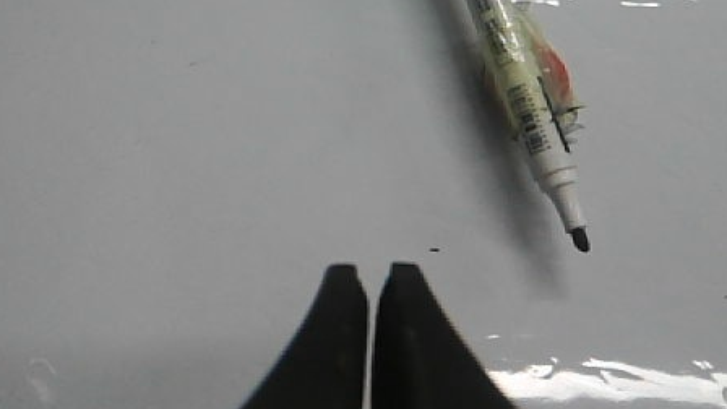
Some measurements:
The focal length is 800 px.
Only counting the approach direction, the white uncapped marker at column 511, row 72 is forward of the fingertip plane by 155 millimetres.
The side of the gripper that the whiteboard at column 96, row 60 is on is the left.
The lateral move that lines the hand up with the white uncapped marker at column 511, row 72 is 49 millimetres to the right.
